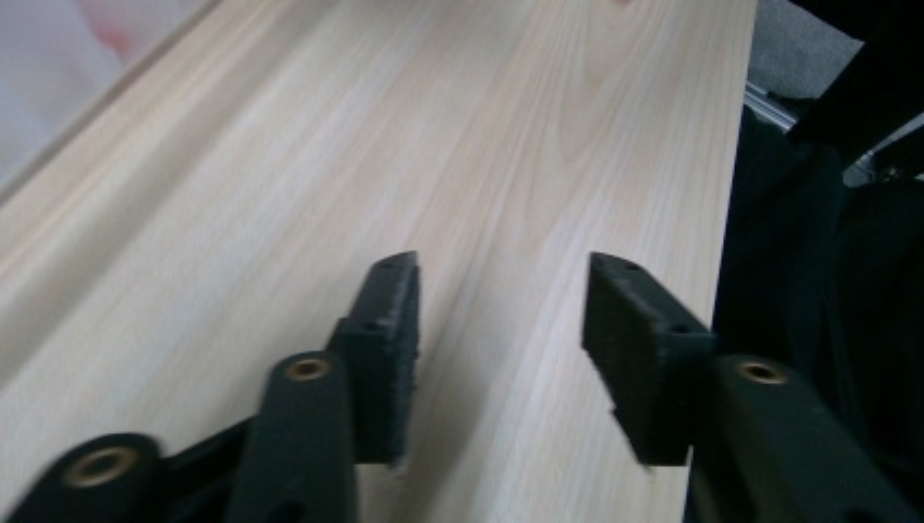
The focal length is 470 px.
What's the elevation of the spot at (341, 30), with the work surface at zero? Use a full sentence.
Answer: Measured up from the work surface, the spot at (341, 30) is at 0 millimeters.
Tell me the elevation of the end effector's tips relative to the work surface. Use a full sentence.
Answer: To bring its tips level with the work surface, the hand must descend 32 millimeters.
